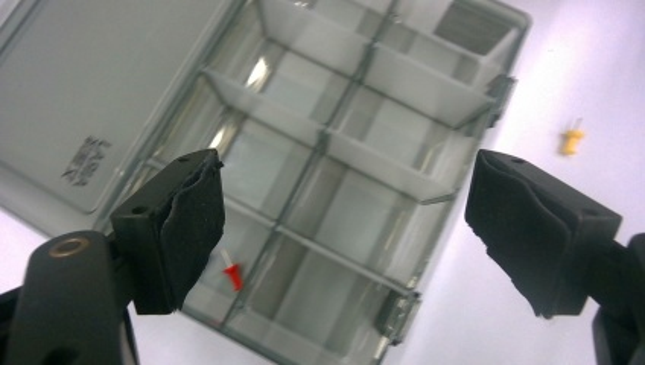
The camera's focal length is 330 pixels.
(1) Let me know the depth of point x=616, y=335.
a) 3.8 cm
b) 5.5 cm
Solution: b) 5.5 cm
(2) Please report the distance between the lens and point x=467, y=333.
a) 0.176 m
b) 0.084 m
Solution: a) 0.176 m
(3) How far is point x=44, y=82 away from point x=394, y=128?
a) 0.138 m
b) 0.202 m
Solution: b) 0.202 m
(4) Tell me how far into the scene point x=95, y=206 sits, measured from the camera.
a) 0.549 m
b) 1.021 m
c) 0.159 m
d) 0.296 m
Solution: c) 0.159 m
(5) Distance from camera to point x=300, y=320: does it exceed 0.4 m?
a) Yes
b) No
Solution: b) No
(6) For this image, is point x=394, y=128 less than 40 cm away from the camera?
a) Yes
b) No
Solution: a) Yes
